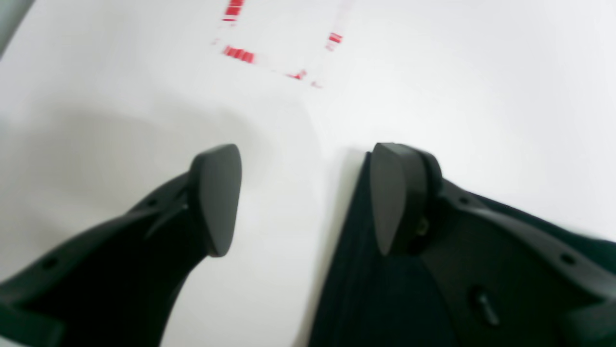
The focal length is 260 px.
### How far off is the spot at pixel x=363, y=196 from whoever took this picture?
Around 17 centimeters

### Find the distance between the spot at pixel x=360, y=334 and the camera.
Around 15 centimeters

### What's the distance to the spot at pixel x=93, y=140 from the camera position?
Around 18 centimeters

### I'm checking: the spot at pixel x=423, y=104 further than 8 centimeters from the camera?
Yep

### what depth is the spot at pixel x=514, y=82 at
Around 19 centimeters

